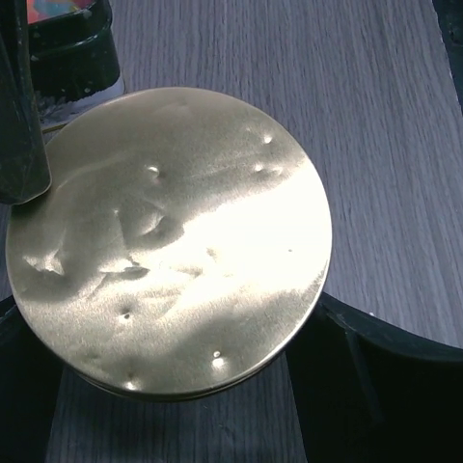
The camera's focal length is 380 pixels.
the round gold lid located at 169,262 aperture needed - 0.079 metres
distance from camera to the round gold lid located at 169,262 - 0.089 metres
